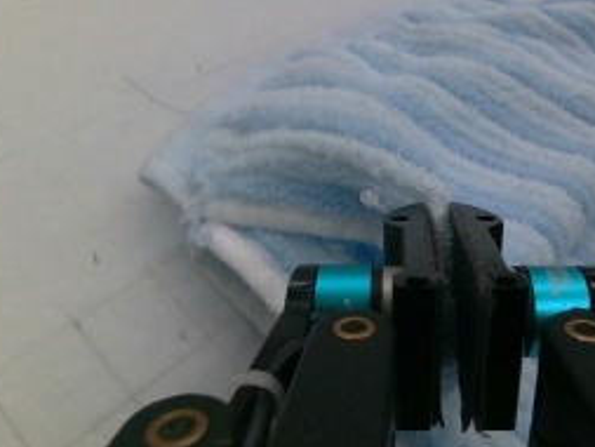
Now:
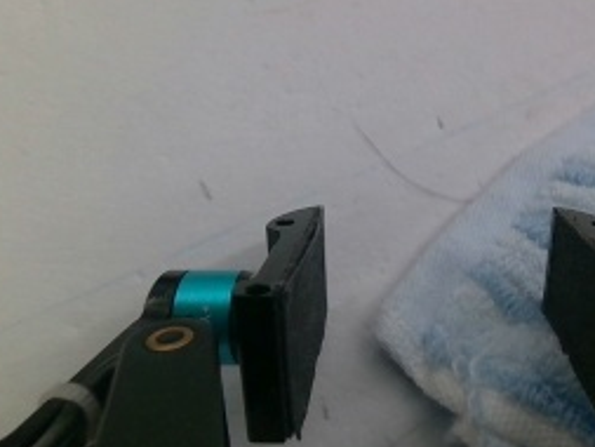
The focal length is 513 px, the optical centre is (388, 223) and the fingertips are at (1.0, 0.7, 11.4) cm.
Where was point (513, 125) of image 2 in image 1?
[261, 62]
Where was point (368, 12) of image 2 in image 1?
out of view
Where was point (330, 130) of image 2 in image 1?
[100, 80]
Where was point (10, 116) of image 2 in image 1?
out of view
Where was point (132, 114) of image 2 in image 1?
out of view
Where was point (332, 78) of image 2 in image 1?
[102, 46]
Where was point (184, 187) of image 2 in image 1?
out of view
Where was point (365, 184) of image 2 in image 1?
[131, 113]
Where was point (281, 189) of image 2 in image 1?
[55, 123]
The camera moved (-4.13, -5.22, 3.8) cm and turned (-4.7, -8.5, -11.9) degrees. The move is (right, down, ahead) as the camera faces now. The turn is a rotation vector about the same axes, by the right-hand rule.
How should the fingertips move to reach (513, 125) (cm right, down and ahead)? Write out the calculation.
In image 1: (261, 62)
Lens distortion: small
Without the rotation = (261, 62) rotated by (4.7, 8.5, 11.9) degrees = (377, 3)
Parallax in x = 377 - 513 = -136 px
Pixels from centre = 377 - 388 = -11 px
Depth = (focal length × move right - pixels from centre × move ahead) / parallax = (513 × (-4.13) - (-11) × 3.8) / (-136) = (-2118.69 - (-41.8)) / (-136) = -2076.89 / (-136) = 15.3 cm
Right of the camera = (x - centre x) × depth / focal length = (513 - 388) × 15.3 / 513 = 3.7 cm
Down from the camera = (y - centre y) × depth / focal length = (125 - 223) × 15.3 / 513 = -2.9 cm
From the fingertips = (right, down, depth) - fingertips = (3.7, -2.9, 15.3) - (1.0, 0.7, 11.4) = (2.7, -3.6, 3.9) cm
Is that point where the fingertips would close? no
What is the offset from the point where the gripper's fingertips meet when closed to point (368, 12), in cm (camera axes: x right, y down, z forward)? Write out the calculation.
In image 1: out of view, so can't triangulate
Estimated depth ≈ 16.3 cm
Right of the camera = (x - centre x) × depth / focal length = (368 - 388) × 16.3 / 513 = -0.6 cm
Down from the camera = (y - centre y) × depth / focal length = (12 - 223) × 16.3 / 513 = -6.7 cm
From the fingertips = (right, down, depth) - fingertips = (-0.6, -6.7, 16.3) - (1.0, 0.7, 11.4) = (-1.6, -7.4, 4.9) cm
Is that point where the fingertips would close? no
